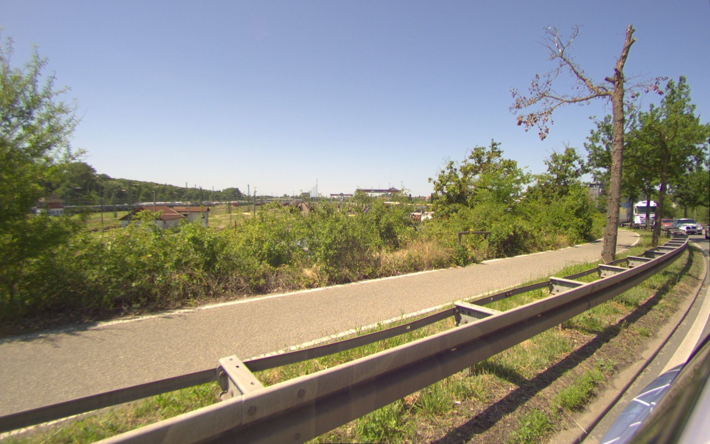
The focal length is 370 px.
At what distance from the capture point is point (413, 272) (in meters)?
7.94

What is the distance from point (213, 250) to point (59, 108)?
2633 millimetres

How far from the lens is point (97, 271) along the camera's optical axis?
4604 mm

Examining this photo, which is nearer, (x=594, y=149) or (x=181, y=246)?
(x=181, y=246)

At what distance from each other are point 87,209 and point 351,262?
431 cm

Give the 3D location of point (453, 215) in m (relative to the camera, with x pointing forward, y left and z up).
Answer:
(17.27, -4.83, 0.12)

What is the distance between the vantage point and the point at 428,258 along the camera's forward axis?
8.54 meters

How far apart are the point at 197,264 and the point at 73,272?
159 cm

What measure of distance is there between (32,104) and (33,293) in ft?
7.03

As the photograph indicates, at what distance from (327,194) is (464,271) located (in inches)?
139

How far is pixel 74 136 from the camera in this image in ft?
16.3

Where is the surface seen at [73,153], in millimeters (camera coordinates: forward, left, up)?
(4792, 3611, 802)

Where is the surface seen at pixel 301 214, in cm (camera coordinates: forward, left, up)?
(720, 95, 6)

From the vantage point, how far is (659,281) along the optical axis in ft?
23.9

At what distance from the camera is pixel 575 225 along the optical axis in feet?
59.2

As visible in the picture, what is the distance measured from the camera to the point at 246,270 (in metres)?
5.80

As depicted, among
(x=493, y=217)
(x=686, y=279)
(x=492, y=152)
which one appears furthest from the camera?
(x=492, y=152)

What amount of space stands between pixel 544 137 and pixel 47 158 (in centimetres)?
966

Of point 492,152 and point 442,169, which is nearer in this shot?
point 442,169

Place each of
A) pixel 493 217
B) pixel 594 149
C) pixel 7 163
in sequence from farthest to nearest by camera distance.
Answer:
pixel 594 149
pixel 493 217
pixel 7 163

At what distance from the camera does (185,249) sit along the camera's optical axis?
5416 mm

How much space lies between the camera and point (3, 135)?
394 centimetres

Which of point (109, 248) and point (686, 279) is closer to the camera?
point (109, 248)
